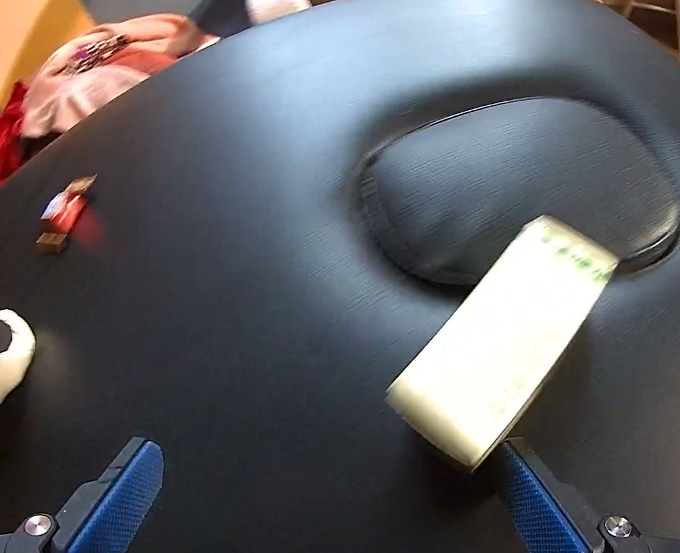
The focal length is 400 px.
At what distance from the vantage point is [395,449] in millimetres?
122

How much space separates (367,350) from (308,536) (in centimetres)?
7.0

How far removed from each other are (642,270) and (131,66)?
599mm

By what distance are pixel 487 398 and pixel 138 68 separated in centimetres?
56.9

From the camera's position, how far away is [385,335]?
0.473 feet

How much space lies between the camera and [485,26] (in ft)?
0.761

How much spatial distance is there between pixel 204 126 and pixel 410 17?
6.97 inches

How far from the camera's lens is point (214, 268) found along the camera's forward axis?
0.182 m

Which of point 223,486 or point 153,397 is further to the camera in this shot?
point 153,397

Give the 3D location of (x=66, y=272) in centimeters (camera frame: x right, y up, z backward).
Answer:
(-18.4, 0.8, -22.2)

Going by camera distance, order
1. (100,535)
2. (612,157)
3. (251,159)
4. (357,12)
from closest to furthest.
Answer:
(100,535), (612,157), (251,159), (357,12)

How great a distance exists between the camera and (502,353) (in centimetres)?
9.7

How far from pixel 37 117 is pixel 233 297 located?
58.2 cm

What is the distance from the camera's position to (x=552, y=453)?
0.349ft

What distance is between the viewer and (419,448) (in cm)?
12.1

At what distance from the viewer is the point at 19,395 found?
18.5 cm

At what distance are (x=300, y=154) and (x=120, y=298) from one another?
12.4cm

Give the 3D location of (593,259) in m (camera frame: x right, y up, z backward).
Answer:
(0.078, 0.007, -0.105)

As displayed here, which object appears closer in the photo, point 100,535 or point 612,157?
point 100,535

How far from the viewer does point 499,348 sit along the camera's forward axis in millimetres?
98

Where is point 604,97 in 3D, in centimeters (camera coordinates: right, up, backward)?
(15.3, 10.9, -17.6)

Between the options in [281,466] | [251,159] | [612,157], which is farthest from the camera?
[251,159]

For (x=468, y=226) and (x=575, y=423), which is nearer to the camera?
(x=575, y=423)
